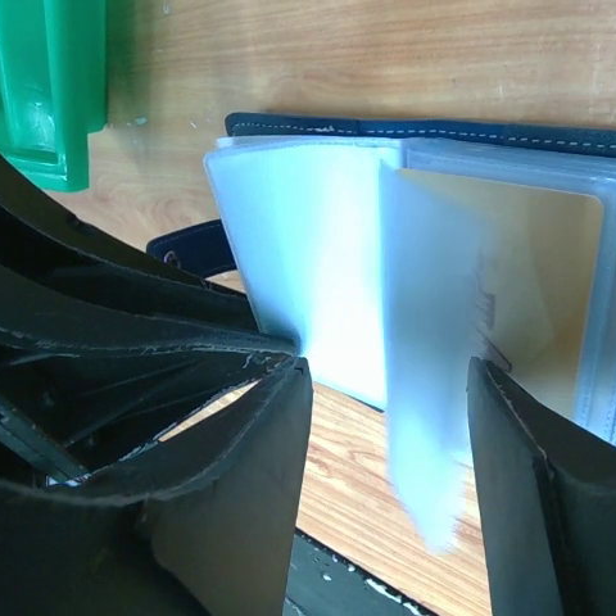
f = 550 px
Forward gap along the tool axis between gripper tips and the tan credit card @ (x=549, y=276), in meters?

The tan credit card @ (x=549, y=276) lies ahead of the gripper tips, along the gripper axis, by 0.005m.

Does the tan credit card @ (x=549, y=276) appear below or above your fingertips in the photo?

In the photo, the tan credit card @ (x=549, y=276) is above the fingertips.

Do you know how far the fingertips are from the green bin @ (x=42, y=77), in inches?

The separation between the fingertips and the green bin @ (x=42, y=77) measures 6.4in.

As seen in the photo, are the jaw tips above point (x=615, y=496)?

Yes.

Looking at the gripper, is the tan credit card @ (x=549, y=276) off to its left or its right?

Measured against the claw, the tan credit card @ (x=549, y=276) lies right.

